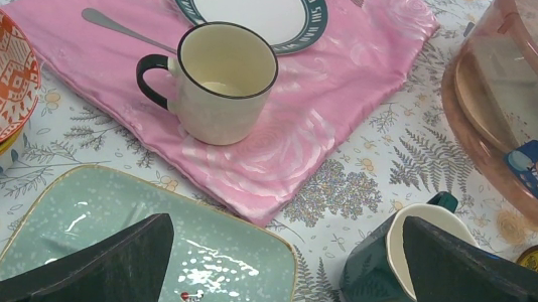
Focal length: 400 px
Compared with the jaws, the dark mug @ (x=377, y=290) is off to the right.
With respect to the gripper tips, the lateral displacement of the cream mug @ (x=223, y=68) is 6.8 cm left.
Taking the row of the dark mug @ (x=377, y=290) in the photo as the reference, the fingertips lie above it.
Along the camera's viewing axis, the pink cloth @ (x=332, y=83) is 48.1 cm out.
